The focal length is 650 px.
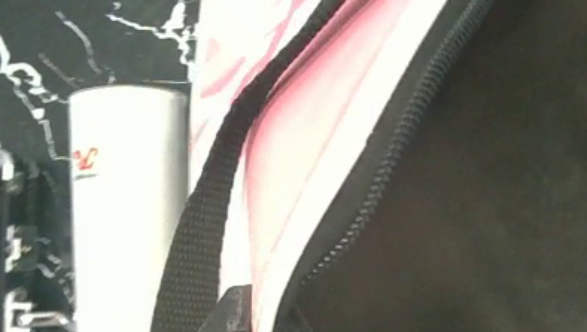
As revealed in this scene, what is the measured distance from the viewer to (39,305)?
38.8 cm

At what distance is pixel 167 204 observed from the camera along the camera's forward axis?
0.35 m

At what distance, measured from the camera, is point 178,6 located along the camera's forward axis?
1.339 ft

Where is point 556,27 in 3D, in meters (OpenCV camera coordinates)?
(0.133, -0.069, 0.341)

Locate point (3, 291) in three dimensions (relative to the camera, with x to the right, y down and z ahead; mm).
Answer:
(-175, 75, 377)

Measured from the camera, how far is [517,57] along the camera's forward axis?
336 millimetres

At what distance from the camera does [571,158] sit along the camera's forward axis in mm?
338

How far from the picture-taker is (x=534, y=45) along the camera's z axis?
33.8 cm

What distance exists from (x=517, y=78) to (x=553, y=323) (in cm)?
12.7

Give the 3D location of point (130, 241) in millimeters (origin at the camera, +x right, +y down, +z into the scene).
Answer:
(-86, 41, 338)

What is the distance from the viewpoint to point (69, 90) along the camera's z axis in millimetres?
423

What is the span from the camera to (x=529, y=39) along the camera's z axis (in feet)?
1.11

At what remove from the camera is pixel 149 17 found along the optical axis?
0.41 m
